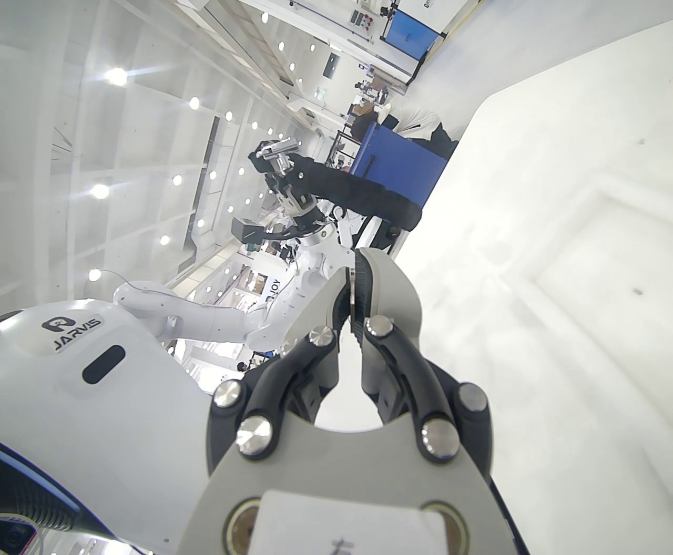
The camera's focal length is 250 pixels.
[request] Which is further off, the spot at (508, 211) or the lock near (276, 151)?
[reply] the spot at (508, 211)
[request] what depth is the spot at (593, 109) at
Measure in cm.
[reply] ~33.8 centimeters
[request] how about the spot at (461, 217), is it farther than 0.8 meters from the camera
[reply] no
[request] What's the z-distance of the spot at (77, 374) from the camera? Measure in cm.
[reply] ~30.4 centimeters
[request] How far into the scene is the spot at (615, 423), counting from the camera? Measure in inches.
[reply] ~7.7 inches
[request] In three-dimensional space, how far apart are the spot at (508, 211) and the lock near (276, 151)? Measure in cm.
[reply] ~39.1 centimeters
